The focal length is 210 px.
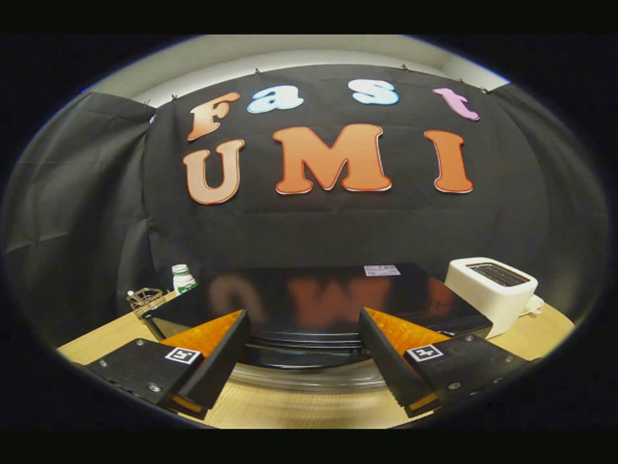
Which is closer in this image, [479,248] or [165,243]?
[479,248]

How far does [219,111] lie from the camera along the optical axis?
2.413ft

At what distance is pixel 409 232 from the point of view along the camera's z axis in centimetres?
68.0

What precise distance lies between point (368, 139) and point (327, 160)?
0.565 ft

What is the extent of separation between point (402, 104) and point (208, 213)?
3.042 ft

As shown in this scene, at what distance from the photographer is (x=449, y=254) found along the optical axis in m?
0.66

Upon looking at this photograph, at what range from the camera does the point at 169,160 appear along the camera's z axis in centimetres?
77.6

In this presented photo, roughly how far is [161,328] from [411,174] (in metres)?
0.79

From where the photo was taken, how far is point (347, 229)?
718mm

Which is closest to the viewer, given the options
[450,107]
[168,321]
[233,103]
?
[168,321]

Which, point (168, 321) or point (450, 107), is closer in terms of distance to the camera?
point (168, 321)

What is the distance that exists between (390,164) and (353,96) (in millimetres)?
343

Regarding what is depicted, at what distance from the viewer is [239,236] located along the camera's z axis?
31.54 inches

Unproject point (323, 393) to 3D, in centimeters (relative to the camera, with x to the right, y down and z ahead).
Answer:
(1.9, 22.3, 18.1)

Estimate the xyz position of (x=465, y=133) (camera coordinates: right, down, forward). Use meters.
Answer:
(0.615, -0.455, 0.561)

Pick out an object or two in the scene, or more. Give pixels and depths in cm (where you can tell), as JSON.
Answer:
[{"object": "toaster oven", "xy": [312, 303]}, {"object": "green label", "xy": [183, 278], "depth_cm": 39.1}, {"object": "small wire basket", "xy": [144, 301]}, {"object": "wooden table", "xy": [100, 338]}, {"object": "door handle", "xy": [306, 380], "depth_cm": 18.6}, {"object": "small pale sticker", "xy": [382, 270]}]

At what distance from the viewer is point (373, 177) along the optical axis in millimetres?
672

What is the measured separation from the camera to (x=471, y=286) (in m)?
0.32
